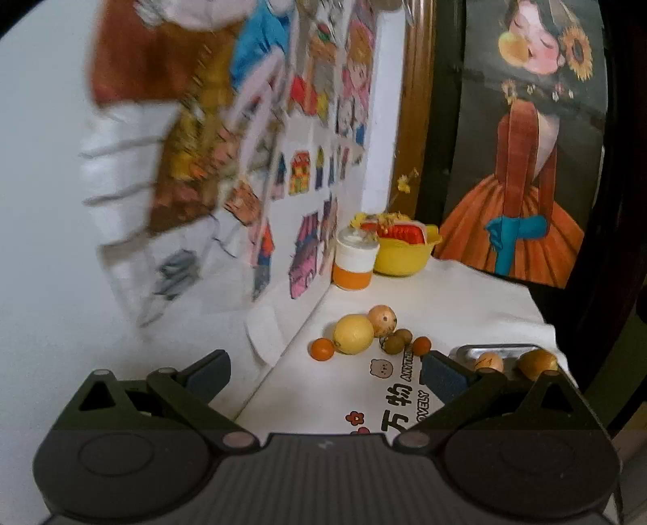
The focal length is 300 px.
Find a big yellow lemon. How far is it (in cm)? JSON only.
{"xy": [354, 330], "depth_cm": 40.8}
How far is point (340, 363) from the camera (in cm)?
40.7
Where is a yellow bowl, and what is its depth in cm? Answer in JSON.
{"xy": [398, 257], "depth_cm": 62.2}
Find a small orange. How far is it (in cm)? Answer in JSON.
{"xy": [322, 349], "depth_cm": 40.0}
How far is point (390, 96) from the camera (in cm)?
66.3
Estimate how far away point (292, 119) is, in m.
0.28
